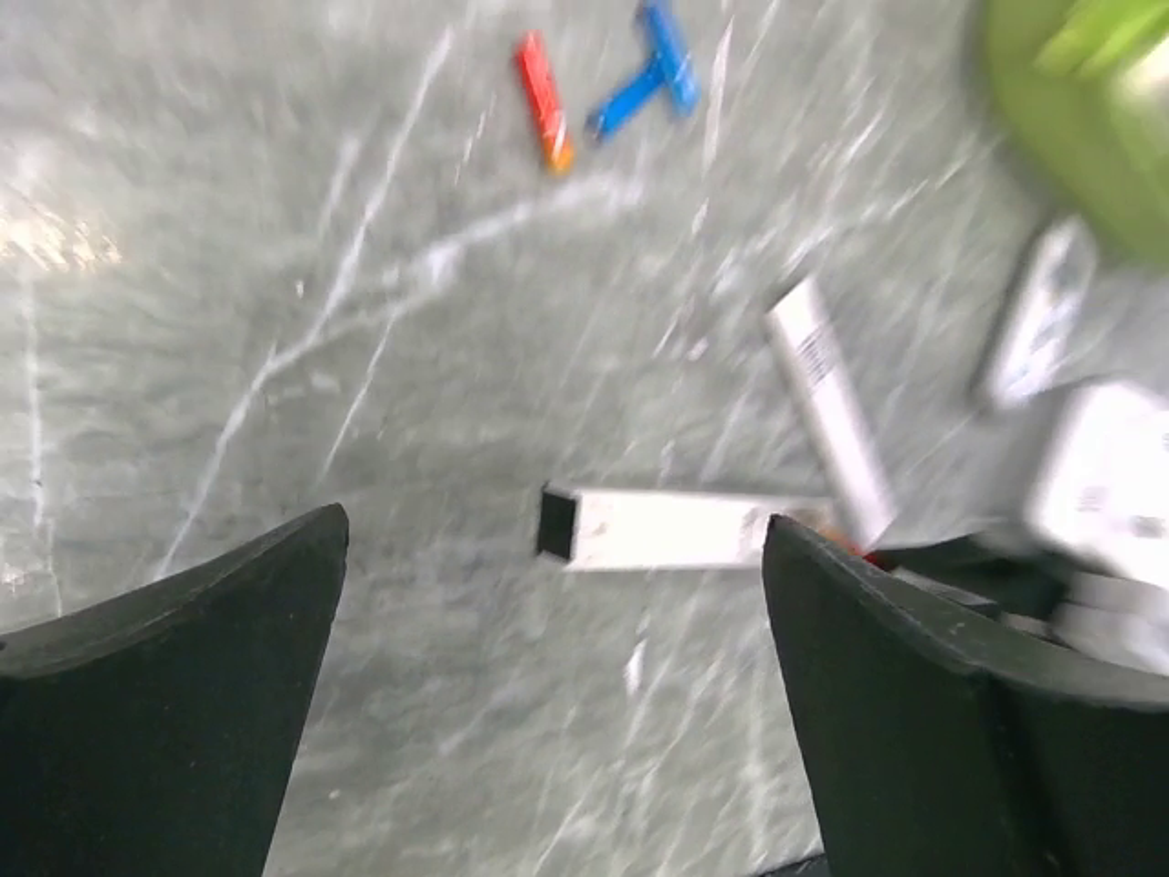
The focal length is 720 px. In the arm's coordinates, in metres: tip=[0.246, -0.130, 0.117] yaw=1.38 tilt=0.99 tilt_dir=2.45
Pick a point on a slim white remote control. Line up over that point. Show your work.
Slim white remote control: at (1025, 357)
Where the gripper would land: (376, 480)
Error right in the picture ≈ 0.396 m
Error up in the picture ≈ 0.056 m
Picture right, in the arm's axes = (cos(yaw), sin(yaw)) = (cos(1.38), sin(1.38)) = (0.190, 0.982)
Picture up, in the arm's axes = (-sin(yaw), cos(yaw)) = (-0.982, 0.190)
Move = error right · picture right + error up · picture up = 0.396 · (0.190, 0.982) + 0.056 · (-0.982, 0.190) = (0.020, 0.400) m
Goal = tip + move = (0.246, -0.130) + (0.020, 0.400) = (0.266, 0.270) m
Distance to move = √(0.020² + 0.400²) = 0.400 m
Lined up before the move (within 0.02 m)? 0.400 ≥ 0.02, so no
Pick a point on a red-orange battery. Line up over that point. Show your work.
Red-orange battery: at (530, 55)
Where the gripper would land: (376, 480)
Error right in the picture ≈ 0.049 m
Error up in the picture ≈ 0.145 m
Picture right, in the arm's axes = (cos(yaw), sin(yaw)) = (cos(1.38), sin(1.38)) = (0.190, 0.982)
Picture up, in the arm's axes = (-sin(yaw), cos(yaw)) = (-0.982, 0.190)
Move = error right · picture right + error up · picture up = 0.049 · (0.190, 0.982) + 0.145 · (-0.982, 0.190) = (-0.133, 0.076) m
Goal = tip + move = (0.246, -0.130) + (-0.133, 0.076) = (0.113, -0.054) m
Distance to move = √((-0.133)² + 0.076²) = 0.153 m
Lined up before the move (within 0.02 m)? 0.153 ≥ 0.02, so no
